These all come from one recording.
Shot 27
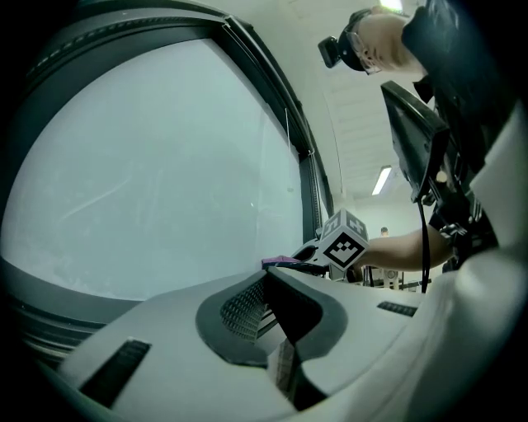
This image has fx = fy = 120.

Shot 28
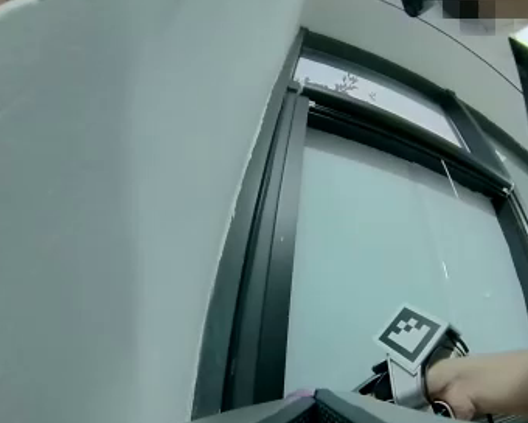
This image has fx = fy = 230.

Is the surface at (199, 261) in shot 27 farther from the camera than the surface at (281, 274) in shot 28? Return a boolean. False
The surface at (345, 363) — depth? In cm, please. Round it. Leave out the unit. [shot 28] 30
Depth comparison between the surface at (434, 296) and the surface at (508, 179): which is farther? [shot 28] surface at (508, 179)
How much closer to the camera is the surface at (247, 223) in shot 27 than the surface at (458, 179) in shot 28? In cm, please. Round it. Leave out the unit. 38
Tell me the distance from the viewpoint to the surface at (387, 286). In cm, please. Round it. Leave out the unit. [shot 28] 40
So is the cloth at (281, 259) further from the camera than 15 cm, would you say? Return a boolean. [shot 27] True
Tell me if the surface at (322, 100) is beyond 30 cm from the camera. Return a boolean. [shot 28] True
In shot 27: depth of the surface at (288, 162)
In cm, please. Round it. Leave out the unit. 57
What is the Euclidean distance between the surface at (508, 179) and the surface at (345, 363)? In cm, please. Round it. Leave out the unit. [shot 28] 91
